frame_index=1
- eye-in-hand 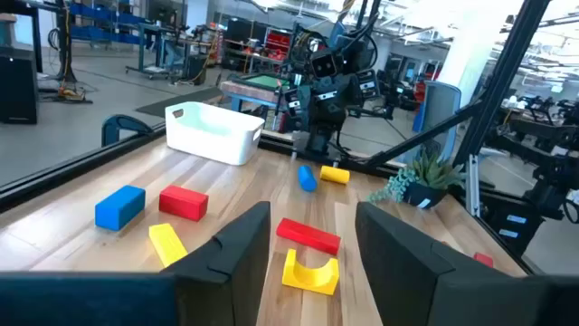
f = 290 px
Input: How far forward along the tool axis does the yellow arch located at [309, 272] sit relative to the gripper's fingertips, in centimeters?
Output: 18.8 centimetres
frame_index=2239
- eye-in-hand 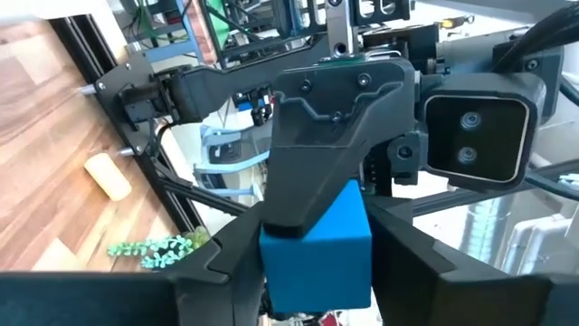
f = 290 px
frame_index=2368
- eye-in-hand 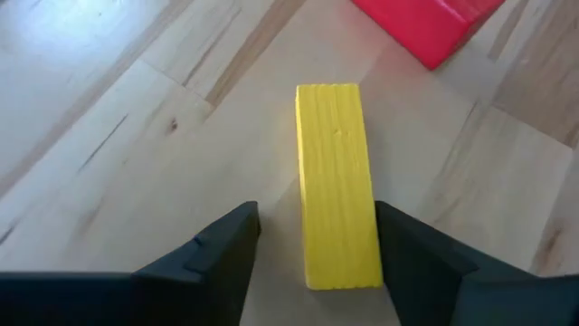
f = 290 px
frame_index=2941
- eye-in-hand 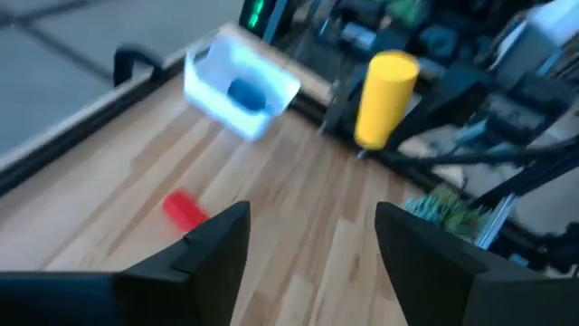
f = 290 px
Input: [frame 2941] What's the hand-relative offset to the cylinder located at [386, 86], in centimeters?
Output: Right: 4.9 centimetres, up: 3.9 centimetres, forward: 9.4 centimetres
